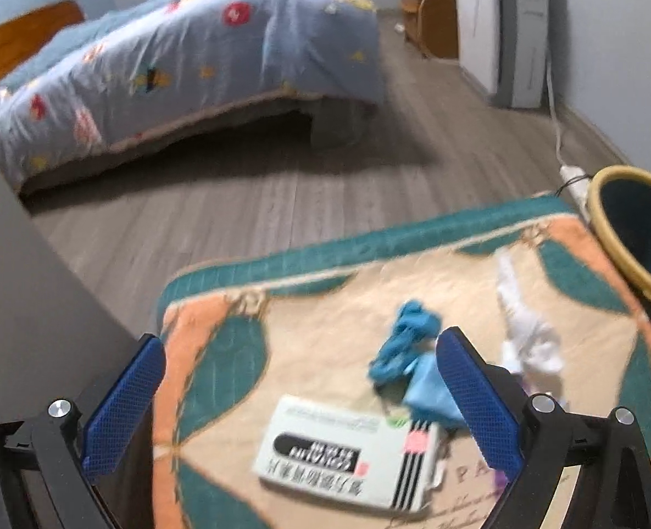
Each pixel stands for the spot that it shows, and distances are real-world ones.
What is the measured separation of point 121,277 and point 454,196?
833 mm

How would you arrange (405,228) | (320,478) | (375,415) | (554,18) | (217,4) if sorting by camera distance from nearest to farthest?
(320,478), (375,415), (405,228), (217,4), (554,18)

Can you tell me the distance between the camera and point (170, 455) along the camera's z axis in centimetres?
23.9

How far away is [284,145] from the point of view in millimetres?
1000

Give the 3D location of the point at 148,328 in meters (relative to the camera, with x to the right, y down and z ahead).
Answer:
(-0.363, 0.139, 0.622)

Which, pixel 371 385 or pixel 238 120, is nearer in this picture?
pixel 371 385

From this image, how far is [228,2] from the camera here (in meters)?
0.650

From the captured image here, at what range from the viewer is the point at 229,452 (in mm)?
243

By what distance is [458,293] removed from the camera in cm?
31.4

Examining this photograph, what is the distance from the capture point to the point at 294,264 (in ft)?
1.163

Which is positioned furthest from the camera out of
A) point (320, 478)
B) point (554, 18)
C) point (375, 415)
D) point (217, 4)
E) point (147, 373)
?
point (554, 18)

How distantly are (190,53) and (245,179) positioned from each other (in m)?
0.396

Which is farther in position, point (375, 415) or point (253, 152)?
point (253, 152)

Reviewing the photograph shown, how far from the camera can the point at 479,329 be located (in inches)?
11.33

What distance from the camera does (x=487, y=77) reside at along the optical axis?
1.011 meters

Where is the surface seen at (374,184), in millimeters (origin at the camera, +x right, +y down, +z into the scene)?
(122, -195, 816)

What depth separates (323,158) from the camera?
3.018 ft

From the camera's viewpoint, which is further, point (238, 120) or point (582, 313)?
point (238, 120)

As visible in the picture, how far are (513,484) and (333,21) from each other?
85.5 cm

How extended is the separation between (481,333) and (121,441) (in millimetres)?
292

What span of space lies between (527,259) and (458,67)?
146.4 centimetres

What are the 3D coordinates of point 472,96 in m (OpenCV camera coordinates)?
(0.582, -0.635, 1.108)

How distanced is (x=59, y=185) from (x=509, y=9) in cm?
191.1
